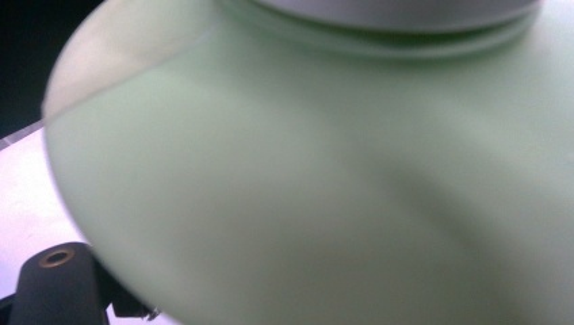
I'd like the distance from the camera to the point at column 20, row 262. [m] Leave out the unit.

0.297

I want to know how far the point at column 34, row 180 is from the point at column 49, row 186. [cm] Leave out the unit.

2.4

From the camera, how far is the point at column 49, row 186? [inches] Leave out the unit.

13.9

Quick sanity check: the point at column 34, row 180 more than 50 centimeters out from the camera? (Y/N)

N

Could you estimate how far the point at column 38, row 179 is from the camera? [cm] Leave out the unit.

35.9

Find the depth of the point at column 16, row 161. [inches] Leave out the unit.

14.8

